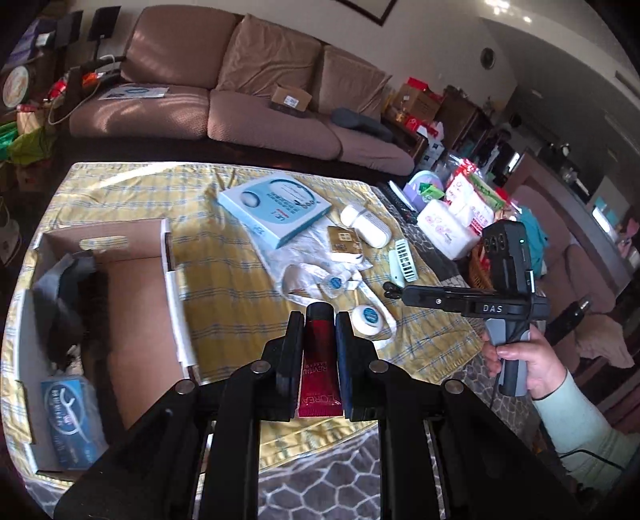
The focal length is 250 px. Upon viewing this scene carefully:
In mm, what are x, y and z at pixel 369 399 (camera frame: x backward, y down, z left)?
(-68, 45, -16)

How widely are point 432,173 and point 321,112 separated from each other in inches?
39.14

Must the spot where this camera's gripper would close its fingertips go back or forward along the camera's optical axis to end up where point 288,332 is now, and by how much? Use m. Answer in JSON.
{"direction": "back", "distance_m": 0.029}

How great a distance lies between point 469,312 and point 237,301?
0.813 feet

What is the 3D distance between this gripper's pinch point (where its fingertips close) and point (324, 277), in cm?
23.7

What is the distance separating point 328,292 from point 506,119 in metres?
3.707

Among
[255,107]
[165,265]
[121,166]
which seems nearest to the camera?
[165,265]

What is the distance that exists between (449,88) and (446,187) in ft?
7.247

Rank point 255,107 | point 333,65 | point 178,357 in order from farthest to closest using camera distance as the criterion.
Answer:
point 333,65, point 255,107, point 178,357

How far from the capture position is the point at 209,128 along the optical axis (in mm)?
793

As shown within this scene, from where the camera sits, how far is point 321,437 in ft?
0.659

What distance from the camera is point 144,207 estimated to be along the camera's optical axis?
314 mm

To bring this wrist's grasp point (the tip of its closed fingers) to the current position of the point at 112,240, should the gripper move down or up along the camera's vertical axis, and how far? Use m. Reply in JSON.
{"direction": "up", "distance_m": 0.055}

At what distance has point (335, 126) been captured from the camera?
3.985 feet

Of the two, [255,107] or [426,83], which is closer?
[255,107]

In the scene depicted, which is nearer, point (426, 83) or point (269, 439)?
point (269, 439)

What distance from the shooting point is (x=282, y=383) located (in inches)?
2.89

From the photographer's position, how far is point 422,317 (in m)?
0.402

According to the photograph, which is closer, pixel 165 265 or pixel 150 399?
pixel 150 399

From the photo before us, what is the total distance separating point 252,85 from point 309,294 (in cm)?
128.0

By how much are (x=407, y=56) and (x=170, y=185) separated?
2.307 metres

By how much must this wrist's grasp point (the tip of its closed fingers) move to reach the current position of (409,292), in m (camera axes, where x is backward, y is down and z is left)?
(-0.111, 0.001, -0.094)

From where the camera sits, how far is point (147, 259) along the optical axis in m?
0.256

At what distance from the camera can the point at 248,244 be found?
13.99 inches

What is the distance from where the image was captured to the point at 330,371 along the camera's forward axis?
0.326ft

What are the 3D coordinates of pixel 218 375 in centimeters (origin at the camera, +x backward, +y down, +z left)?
(-20.3, 11.2, 9.6)

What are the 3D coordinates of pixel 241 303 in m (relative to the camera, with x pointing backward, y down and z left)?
(-0.277, 0.054, 0.091)
